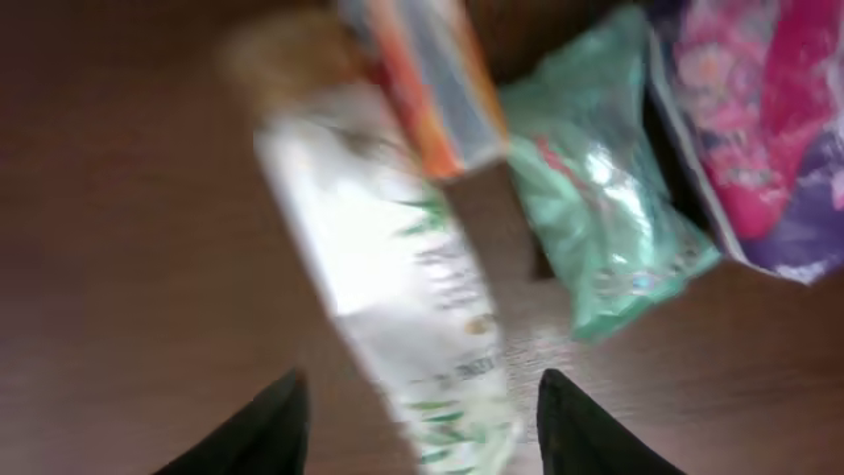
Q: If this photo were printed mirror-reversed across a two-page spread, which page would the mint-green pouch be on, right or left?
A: left
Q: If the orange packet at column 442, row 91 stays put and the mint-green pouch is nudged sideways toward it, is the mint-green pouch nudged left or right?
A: left
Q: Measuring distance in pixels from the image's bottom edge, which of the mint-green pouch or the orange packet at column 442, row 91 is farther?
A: the orange packet
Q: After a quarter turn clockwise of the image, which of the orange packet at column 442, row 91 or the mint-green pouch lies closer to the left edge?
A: the mint-green pouch
